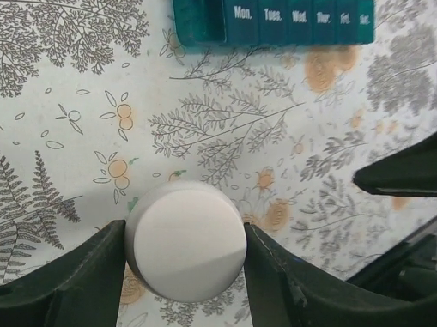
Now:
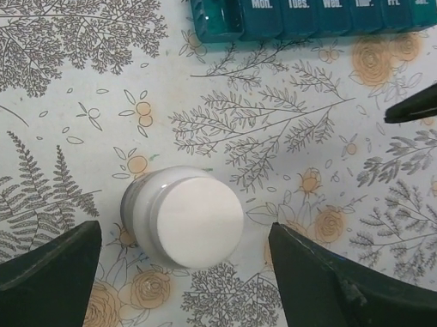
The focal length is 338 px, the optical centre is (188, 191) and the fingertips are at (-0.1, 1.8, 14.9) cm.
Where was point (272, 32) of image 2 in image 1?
[250, 42]
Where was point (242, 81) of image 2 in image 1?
[215, 85]
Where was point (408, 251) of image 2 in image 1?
[330, 233]
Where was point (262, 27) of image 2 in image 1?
[241, 37]
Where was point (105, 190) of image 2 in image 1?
[86, 196]
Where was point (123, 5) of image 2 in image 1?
out of view
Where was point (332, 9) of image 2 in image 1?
[299, 23]
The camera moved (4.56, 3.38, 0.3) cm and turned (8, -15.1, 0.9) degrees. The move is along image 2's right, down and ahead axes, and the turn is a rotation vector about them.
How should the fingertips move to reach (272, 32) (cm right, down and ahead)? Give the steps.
Same point in image 1: (250, 42)
Lens distortion: small
Corrected for the turn = (250, 42) rotated by (-8, 15.1, -0.9) degrees = (341, 84)
Shift in x = 341 - 272 = 69 px
Pixels from centre = 341 - 188 = 153 px
Depth = (focal length * move right - pixels from centre * move ahead) / shift = (338 * 4.56 - 153 * 0.3) / 69 = (1541.28 - 45.9) / 69 = 1495.38 / 69 = 21.7 cm
Right of the camera ~ 5.5 cm
Down from the camera ~ -10.3 cm
From the fingertips = (right, down, depth) - fingertips = (5.5, -10.3, 21.7) - (-0.1, 1.8, 14.9) = (5.6, -12.1, 6.8) cm
Between the fingers? no
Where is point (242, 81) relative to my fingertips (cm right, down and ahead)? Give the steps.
Same point in image 1: (215, 85)
Lens distortion: small
Corrected for the turn = (215, 85) rotated by (-8, 15.1, -0.9) degrees = (305, 130)
Shift in x = 305 - 242 = 63 px
Pixels from centre = 305 - 188 = 117 px
Depth = (focal length * move right - pixels from centre * move ahead) / shift = (338 * 4.56 - 117 * 0.3) / 63 = (1541.28 - 35.1) / 63 = 1506.18 / 63 = 23.9 cm
Right of the camera = (x - centre x) * depth / focal length = (242 - 188) * 23.9 / 338 = 3.8 cm
Down from the camera = (y - centre y) * depth / focal length = (81 - 191) * 23.9 / 338 = -7.8 cm
From the fingertips = (right, down, depth) - fingertips = (3.8, -7.8, 23.9) - (-0.1, 1.8, 14.9) = (3.9, -9.6, 9.0) cm
Between the fingers? no
